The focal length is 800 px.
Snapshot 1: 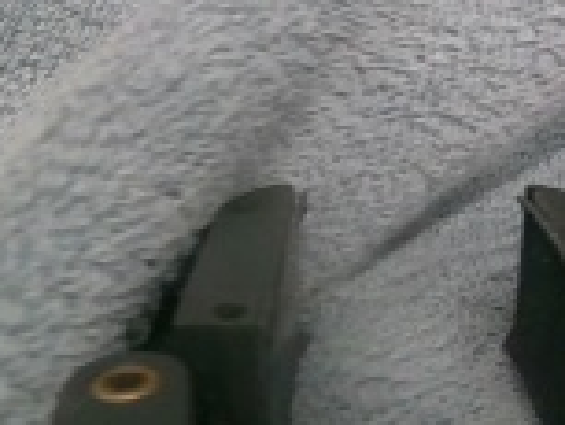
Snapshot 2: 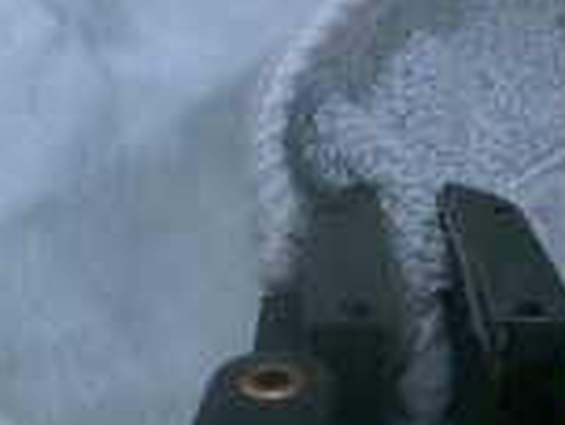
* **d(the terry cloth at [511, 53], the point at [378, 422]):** 0.101 metres
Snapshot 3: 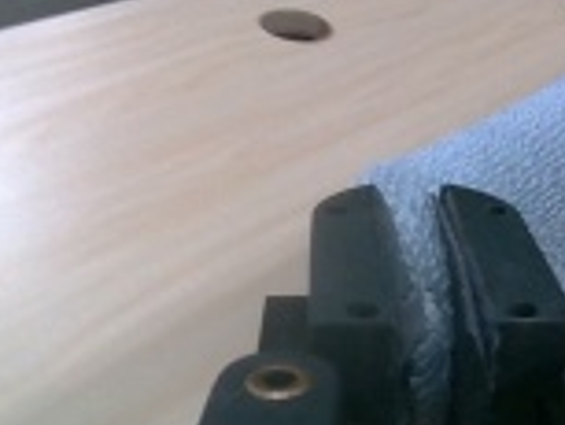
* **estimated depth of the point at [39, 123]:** 0.412 metres
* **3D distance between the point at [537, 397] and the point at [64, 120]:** 0.371 metres
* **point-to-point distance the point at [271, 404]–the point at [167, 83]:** 0.407 metres
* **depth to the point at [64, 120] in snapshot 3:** 0.417 metres
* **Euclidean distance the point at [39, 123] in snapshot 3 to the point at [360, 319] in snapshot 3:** 0.361 metres
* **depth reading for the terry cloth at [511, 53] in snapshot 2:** 0.157 metres
